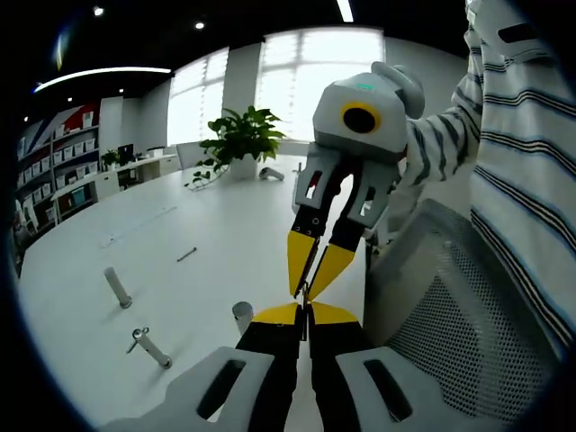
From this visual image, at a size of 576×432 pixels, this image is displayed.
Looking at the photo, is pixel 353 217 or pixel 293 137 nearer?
pixel 353 217

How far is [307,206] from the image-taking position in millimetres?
146

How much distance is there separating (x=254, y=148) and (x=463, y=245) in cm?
80.3

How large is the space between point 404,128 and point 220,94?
11.186ft

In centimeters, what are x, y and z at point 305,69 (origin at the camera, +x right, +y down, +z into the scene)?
(6.6, -197.9, 192.8)

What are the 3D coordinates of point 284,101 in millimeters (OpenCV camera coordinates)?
(-210, -1594, 2186)

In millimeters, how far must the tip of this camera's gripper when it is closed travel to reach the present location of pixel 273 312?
29

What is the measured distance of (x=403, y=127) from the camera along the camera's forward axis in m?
0.107

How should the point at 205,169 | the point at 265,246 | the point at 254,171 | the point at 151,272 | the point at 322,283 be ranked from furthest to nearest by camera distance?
the point at 205,169 → the point at 254,171 → the point at 265,246 → the point at 151,272 → the point at 322,283

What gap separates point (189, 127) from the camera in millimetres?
2887

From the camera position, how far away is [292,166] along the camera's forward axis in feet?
4.164

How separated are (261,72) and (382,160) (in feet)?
9.551

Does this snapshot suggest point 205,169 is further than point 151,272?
Yes

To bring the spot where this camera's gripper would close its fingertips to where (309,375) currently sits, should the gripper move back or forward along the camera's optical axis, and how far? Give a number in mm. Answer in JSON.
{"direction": "forward", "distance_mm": 33}

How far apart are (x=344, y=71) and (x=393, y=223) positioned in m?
2.041

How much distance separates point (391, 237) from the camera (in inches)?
39.21

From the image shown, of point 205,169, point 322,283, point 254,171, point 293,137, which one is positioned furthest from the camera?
point 293,137

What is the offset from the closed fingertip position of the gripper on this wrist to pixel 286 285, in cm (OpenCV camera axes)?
(-2.4, 4.0, 16.1)

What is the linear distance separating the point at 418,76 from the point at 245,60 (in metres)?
2.427

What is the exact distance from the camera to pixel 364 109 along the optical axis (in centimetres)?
10.3

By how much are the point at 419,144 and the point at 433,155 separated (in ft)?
0.111

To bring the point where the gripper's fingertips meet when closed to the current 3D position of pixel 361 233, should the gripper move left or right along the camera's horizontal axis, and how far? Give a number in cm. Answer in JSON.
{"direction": "right", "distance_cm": 4.1}

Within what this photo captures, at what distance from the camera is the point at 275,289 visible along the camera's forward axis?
0.268m

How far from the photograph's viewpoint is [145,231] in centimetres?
37.1

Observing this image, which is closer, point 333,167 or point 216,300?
point 333,167

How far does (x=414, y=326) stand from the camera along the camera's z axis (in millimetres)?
174

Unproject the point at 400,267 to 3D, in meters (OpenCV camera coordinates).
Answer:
(0.154, 0.074, 0.261)
